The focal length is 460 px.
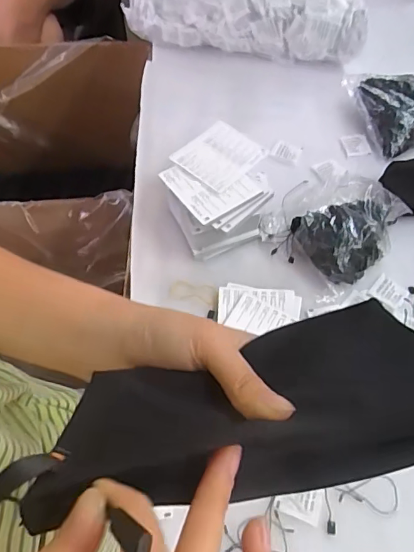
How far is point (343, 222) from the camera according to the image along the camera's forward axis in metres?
0.54

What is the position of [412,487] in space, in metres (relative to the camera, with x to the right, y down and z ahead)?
(0.201, 0.205, 0.451)

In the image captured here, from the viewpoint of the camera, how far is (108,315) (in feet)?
0.88

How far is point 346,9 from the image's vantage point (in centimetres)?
73.0

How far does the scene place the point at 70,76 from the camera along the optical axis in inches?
48.63

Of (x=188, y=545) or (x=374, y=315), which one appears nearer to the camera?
(x=188, y=545)

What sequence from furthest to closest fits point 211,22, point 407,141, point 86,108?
1. point 86,108
2. point 211,22
3. point 407,141

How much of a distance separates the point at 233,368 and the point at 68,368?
0.371 feet

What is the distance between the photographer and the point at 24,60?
3.564 ft

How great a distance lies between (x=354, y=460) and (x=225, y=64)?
75.8 centimetres

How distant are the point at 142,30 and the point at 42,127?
0.64m

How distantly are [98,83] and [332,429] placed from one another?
1254 millimetres

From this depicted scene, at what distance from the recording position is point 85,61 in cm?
119.5

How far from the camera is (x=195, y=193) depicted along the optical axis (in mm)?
558

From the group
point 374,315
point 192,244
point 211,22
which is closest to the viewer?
point 374,315

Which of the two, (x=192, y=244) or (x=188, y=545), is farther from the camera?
(x=192, y=244)

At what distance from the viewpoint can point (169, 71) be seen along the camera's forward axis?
799mm

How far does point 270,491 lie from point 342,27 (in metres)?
0.79

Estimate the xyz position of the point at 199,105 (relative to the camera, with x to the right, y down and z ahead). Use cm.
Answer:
(-1.2, -28.2, 74.8)

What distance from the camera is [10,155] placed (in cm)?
138.2

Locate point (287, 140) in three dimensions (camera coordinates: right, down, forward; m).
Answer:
(0.127, -0.213, 0.707)

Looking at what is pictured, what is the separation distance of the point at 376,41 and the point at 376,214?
63.0 centimetres

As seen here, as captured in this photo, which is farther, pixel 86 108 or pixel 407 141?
pixel 86 108
